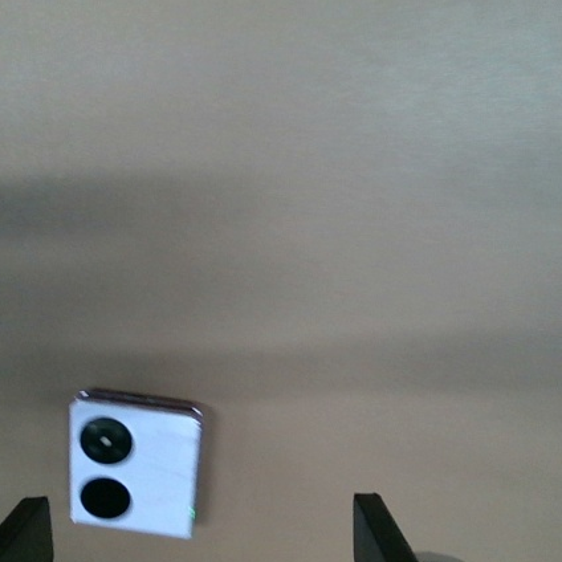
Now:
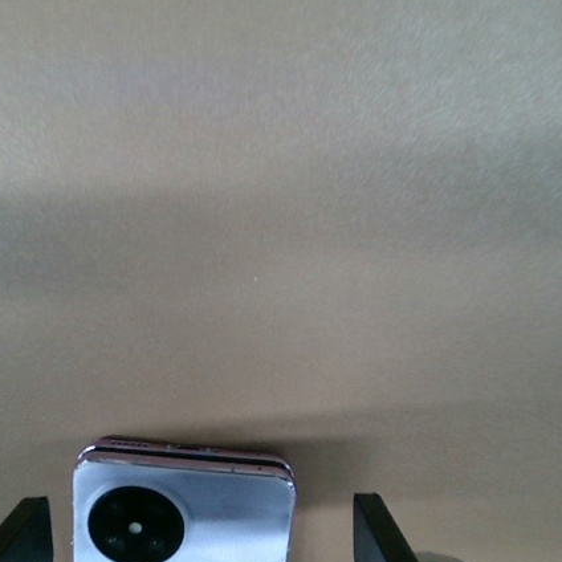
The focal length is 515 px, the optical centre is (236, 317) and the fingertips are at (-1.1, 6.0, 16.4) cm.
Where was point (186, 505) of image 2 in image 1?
[135, 429]
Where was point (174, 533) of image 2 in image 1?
[128, 445]
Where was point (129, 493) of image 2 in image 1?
[102, 419]
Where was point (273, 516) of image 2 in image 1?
[188, 438]
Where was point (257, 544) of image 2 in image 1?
[178, 454]
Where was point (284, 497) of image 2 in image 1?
[194, 427]
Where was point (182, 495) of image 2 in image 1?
[133, 423]
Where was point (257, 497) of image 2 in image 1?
[179, 426]
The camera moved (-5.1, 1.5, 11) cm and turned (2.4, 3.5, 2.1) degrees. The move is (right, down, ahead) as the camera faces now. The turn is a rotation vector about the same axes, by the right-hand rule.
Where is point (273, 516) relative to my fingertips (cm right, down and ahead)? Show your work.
Match in image 1: (188, 438)
Lens distortion: small
With the camera's turn undone = (188, 438) rotated by (-2.4, -3.5, -2.1) degrees = (160, 464)
Shift in x = 160 − 273 = -113 px
Pixels from centre = 160 − 236 = -76 px
Depth = (focal length × move right − pixels from centre × move ahead) ÷ shift = (515 × (-5.1) − (-76) × 11) ÷ (-113) = (-2626.5 − (-836)) ÷ (-113) = -1790.5 ÷ (-113) = 15.8 cm
Right of the camera = (x − centre x) × depth ÷ focal length = (273 − 236) × 15.8 ÷ 515 = 1.1 cm
Down from the camera = (y − centre y) × depth ÷ focal length = (516 − 317) × 15.8 ÷ 515 = 6.1 cm
Offset = (right, down, depth) − fingertips = (1.1, 6.1, 15.8) − (-1.1, 6.0, 16.4) = (2.2, 0.1, -0.6) cm
Between the fingers? maybe
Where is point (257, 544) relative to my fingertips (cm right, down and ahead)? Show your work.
Match in image 1: (178, 454)
Lens distortion: small
With the camera's turn undone = (178, 454) rotated by (-2.4, -3.5, -2.1) degrees = (151, 481)
Shift in x = 151 − 257 = -106 px
Pixels from centre = 151 − 236 = -85 px
Depth = (focal length × move right − pixels from centre × move ahead) ÷ shift = (515 × (-5.1) − (-85) × 11) ÷ (-106) = (-2626.5 − (-935)) ÷ (-106) = -1691.5 ÷ (-106) = 16.0 cm
Right of the camera = (x − centre x) × depth ÷ focal length = (257 − 236) × 16.0 ÷ 515 = 0.7 cm
Down from the camera = (y − centre y) × depth ÷ focal length = (544 − 317) × 16.0 ÷ 515 = 7.1 cm
Offset = (right, down, depth) − fingertips = (0.7, 7.1, 16.0) − (-1.1, 6.0, 16.4) = (1.8, 1.1, -0.4) cm
Between the fingers? maybe
